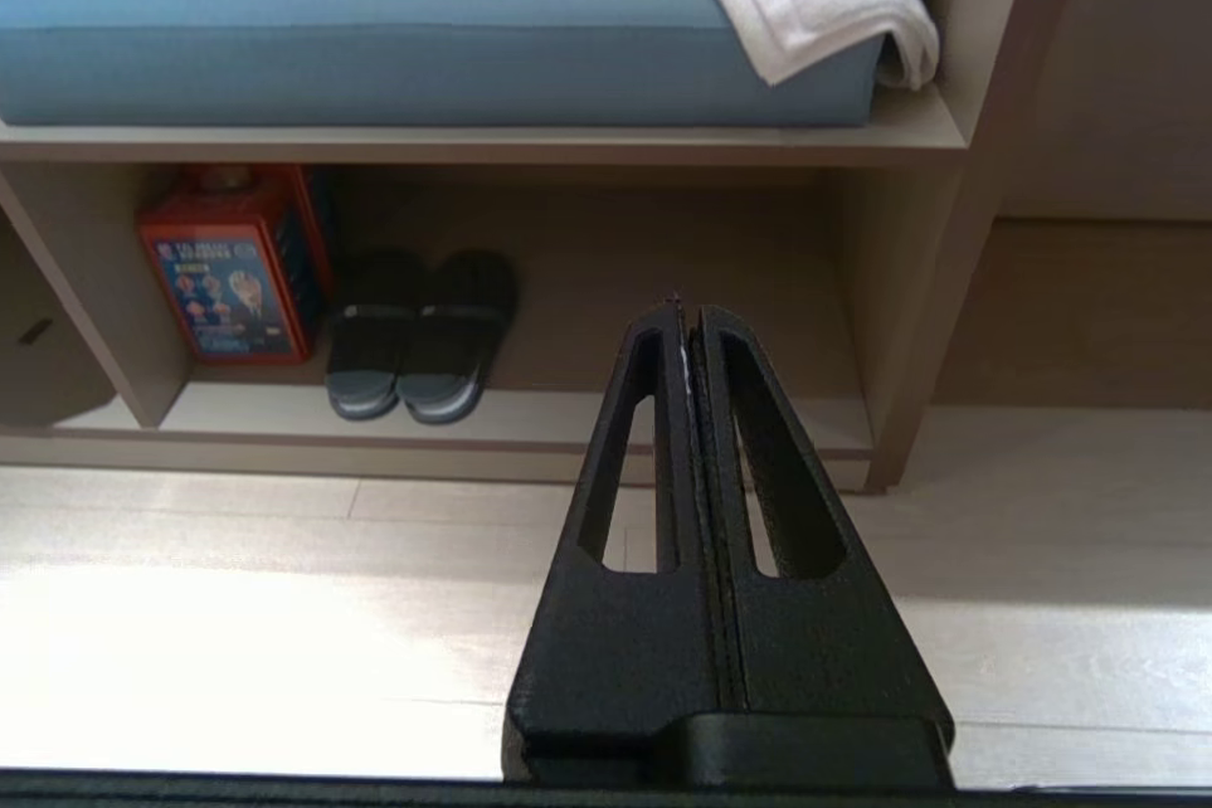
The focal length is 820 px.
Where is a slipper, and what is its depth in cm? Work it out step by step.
Position in the image: (465, 319)
Edges: (417, 323), (496, 351)
Apparent size = √((496 - 417)² + (351 - 323)²) = 84 px
True size ≈ 9.9 cm
Depth = focal length × true size / apparent size = 820 × 9.9 / 84 = 96.6 cm
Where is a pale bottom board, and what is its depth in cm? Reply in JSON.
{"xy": [1147, 564], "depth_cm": 83.7}
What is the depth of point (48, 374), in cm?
95.8
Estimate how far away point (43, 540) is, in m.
0.881
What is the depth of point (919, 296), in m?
0.726
